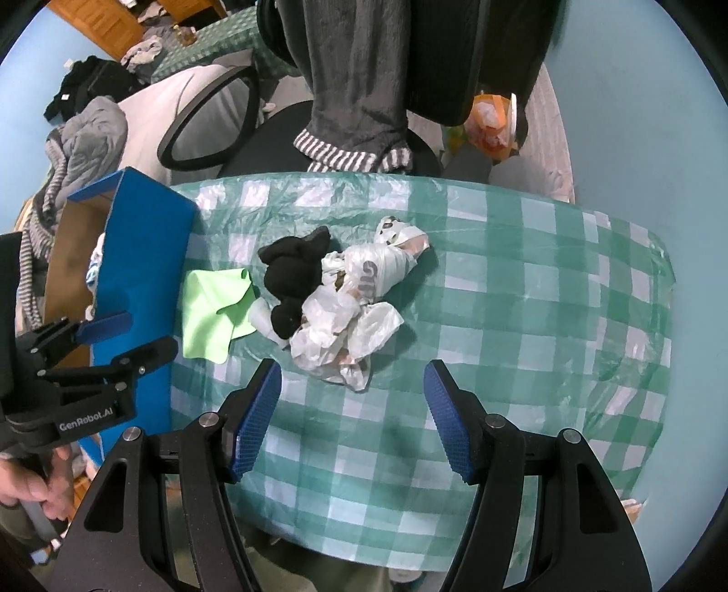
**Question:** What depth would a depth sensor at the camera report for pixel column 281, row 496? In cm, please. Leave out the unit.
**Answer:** 22.7

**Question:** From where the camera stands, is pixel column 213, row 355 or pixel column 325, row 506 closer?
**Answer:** pixel column 325, row 506

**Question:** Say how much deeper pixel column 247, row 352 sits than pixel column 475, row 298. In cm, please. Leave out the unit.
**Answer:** 3.8

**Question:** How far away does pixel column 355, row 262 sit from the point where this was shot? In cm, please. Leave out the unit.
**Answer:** 19.5

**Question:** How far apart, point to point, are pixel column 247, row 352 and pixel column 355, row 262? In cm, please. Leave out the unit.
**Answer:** 14.0

